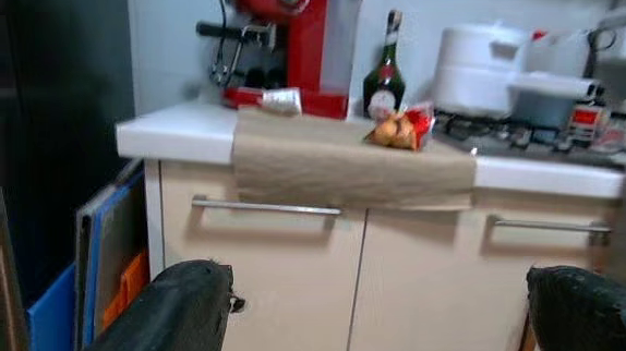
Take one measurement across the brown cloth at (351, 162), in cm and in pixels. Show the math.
Real size: about 32.8 cm
Edges: (231, 153), (475, 173)
Size in pixels = sqrt((475 - 231)^2 + (173 - 153)^2) = 245 px
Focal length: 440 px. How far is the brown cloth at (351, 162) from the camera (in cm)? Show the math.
Distance = focal length * real size / size in pixels = 440 * 32.8 / 245 = 58.9 cm
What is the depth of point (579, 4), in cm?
108.8
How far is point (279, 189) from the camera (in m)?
0.58
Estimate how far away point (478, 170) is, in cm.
62.3
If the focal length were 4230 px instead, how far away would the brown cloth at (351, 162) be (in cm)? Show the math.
Distance = focal length * real size / size in pixels = 4230 * 32.8 / 245 = 566.3 cm
